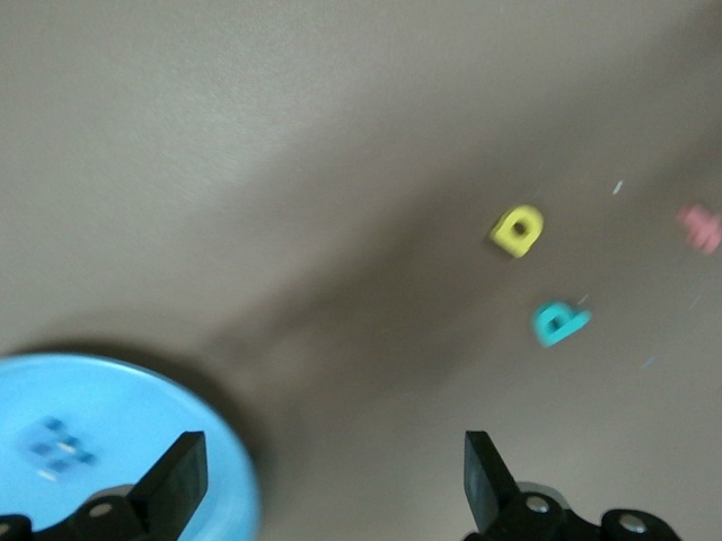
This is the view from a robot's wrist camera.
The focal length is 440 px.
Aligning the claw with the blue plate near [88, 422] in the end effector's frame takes 152 millimeters to the left and 32 millimeters down.
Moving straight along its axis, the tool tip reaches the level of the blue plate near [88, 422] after 87 millimeters.
